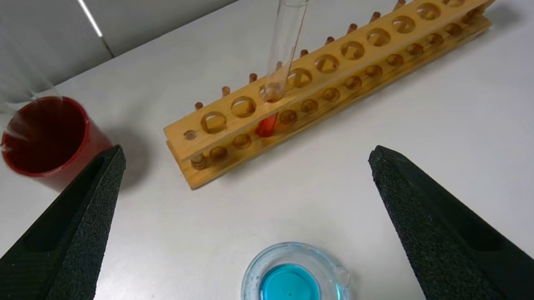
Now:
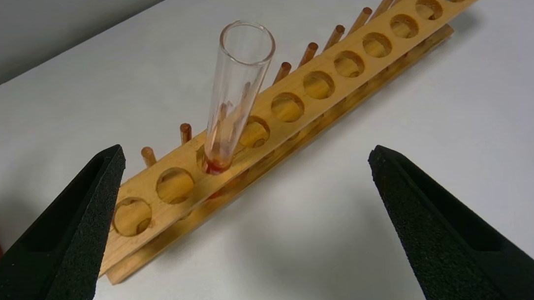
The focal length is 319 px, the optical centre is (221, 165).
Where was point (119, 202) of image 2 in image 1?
[206, 113]
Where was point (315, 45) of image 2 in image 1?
[355, 25]
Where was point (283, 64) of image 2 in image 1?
[329, 38]
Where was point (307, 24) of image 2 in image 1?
[357, 17]
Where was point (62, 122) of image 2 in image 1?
[163, 80]
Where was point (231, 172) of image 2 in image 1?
[282, 102]
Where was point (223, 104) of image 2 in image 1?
[280, 36]
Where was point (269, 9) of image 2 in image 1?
[326, 5]
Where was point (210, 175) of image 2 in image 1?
[267, 102]
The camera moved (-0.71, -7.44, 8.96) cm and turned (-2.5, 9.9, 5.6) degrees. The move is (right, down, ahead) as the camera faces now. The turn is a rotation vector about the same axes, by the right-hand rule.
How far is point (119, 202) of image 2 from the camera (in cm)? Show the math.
Same point in image 1: (206, 113)
Lens distortion: small
Without the rotation = (206, 113) rotated by (2.5, -9.9, -5.6) degrees = (144, 102)
Disparity in y = 102 - 202 = -100 px
Pixels from centre = 102 - 165 = -63 px
Depth = (focal length * move down - pixels from centre * move ahead) / disparity = (319 * (-7.44) - (-63) * 8.96) / (-100) = (-2373.36 - (-564.48)) / (-100) = -1808.88 / (-100) = 18.1 cm
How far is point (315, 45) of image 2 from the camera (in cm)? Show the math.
Same point in image 1: (355, 25)
Lens distortion: small
Without the rotation = (355, 25) rotated by (2.5, -9.9, -5.6) degrees = (282, 6)
Disparity in y = 6 - 45 = -39 px
Pixels from centre = 6 - 165 = -159 px
Depth = (focal length * move down - pixels from centre * move ahead) / disparity = (319 * (-7.44) - (-159) * 8.96) / (-39) = (-2373.36 - (-1424.64)) / (-39) = -948.72 / (-39) = 24.3 cm
